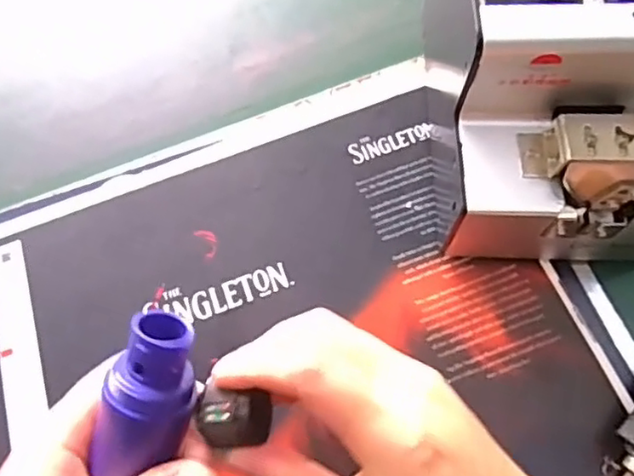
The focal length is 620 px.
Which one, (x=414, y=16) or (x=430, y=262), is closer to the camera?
(x=430, y=262)

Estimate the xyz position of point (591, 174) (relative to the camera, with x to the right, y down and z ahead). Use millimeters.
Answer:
(135, -34, 320)

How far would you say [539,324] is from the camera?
0.386 metres

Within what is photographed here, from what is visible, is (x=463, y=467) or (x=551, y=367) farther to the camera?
(x=551, y=367)

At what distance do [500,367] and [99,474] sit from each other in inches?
8.86

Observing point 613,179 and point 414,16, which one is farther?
point 414,16

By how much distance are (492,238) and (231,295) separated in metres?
0.166

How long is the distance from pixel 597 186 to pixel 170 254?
0.822 feet

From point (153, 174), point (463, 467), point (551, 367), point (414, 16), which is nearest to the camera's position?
point (463, 467)

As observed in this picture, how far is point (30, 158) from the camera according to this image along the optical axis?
443 mm

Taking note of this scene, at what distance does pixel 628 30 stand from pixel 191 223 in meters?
0.270

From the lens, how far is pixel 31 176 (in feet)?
1.440

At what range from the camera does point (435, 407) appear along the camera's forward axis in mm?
267

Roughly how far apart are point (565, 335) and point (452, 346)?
0.065 meters

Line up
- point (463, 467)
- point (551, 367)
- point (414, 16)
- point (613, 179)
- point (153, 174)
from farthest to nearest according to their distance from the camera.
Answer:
point (414, 16) > point (153, 174) > point (551, 367) > point (613, 179) > point (463, 467)

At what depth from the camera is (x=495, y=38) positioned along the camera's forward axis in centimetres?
28.5

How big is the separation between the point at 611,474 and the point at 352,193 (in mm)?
205

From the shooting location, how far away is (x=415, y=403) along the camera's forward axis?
26.0cm

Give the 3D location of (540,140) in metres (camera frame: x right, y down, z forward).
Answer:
(0.117, -0.054, 0.335)

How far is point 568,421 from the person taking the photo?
370mm

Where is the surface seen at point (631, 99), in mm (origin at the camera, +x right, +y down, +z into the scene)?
(163, -74, 331)

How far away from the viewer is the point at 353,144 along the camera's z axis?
1.389 feet

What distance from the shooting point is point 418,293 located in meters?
0.393
